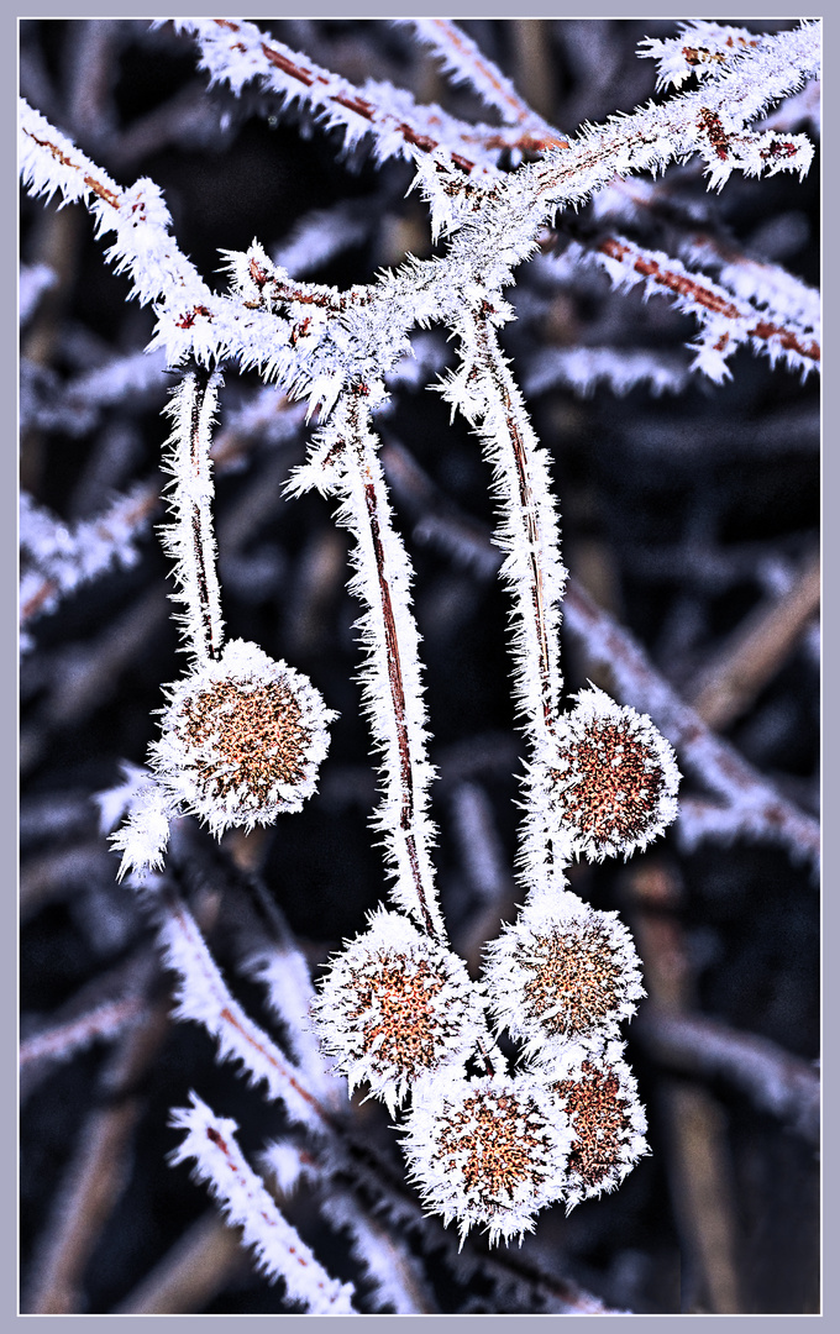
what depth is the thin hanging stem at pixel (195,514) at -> 8.4 inches
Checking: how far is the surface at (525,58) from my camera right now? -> 10.2 inches
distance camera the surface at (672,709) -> 10.6 inches
